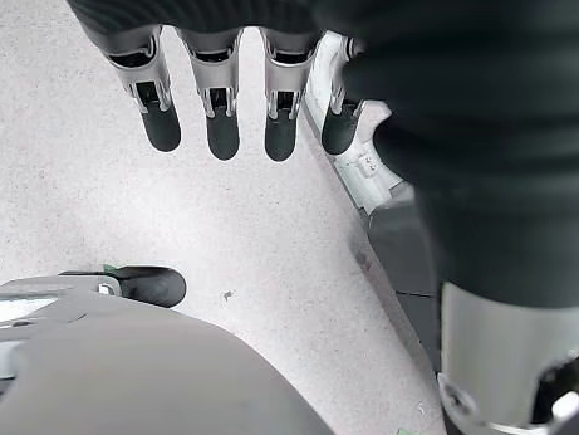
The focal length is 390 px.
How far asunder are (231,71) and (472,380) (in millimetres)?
127

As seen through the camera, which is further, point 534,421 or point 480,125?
point 534,421

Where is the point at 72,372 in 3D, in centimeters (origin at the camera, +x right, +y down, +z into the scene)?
(-6.9, 4.9, 11.6)

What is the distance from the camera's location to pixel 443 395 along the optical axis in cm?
8.9

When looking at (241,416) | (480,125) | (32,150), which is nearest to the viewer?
(480,125)

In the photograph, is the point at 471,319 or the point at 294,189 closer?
the point at 471,319

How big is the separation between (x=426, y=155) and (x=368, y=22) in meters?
0.02

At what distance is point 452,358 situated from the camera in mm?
82

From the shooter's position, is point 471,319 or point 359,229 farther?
point 359,229

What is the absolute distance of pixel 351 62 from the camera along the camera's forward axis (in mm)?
68

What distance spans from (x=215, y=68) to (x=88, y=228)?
0.52 m

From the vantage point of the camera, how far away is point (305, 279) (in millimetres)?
672

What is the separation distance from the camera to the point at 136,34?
0.352 feet

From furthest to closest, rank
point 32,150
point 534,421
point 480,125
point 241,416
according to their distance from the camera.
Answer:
point 32,150
point 241,416
point 534,421
point 480,125

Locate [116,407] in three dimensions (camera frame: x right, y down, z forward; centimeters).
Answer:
(-5.0, 5.4, 10.4)

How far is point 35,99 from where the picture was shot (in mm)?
588

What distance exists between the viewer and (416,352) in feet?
2.36

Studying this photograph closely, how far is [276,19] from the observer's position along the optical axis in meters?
0.08

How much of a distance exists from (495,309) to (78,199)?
24.52 inches

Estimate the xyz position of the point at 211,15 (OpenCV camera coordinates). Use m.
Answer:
(-0.015, -0.039, 0.082)

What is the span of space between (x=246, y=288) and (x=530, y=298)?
1.945 feet

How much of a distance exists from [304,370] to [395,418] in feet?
0.65

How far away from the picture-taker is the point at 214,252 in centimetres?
63.1
